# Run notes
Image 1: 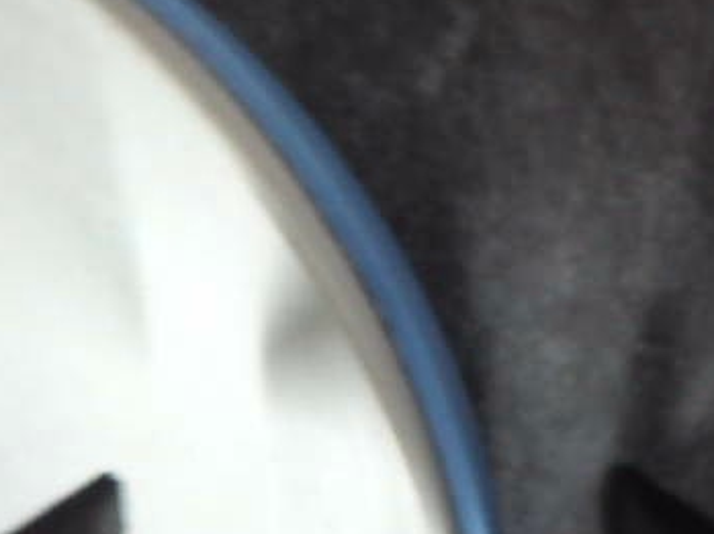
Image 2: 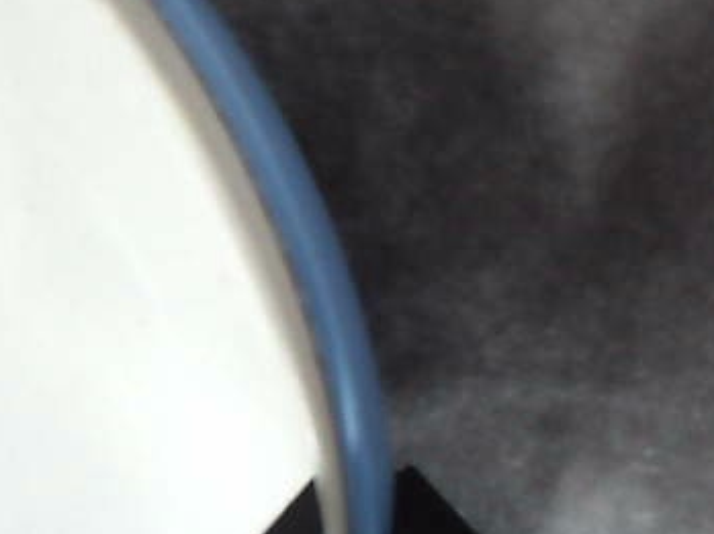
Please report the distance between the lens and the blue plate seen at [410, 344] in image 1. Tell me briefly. Estimated at 10.0 centimetres.
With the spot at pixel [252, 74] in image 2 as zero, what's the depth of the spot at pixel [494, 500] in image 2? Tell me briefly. 3.1 centimetres more distance.
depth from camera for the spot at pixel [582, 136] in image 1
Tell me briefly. Estimated at 11.2 centimetres.
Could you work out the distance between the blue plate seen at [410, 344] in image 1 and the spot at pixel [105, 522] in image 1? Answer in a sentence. My estimate is 4.5 centimetres.
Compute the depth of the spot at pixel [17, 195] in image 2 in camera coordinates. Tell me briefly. Looks like 14.6 centimetres.
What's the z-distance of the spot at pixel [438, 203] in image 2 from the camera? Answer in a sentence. The spot at pixel [438, 203] in image 2 sits about 12.2 centimetres away.
